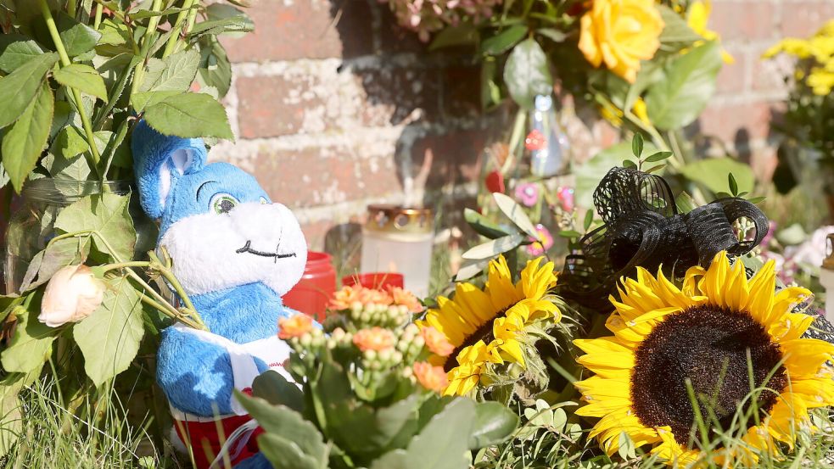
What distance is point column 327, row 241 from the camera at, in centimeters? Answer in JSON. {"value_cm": 120.7}
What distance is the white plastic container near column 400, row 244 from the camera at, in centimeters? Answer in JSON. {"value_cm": 112.3}
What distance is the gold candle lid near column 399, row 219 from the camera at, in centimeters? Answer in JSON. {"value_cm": 111.8}
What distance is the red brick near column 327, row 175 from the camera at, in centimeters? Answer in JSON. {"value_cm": 120.0}
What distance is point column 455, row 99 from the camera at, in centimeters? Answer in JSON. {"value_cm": 129.2}
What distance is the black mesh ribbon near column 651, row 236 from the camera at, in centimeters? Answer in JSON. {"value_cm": 81.2}
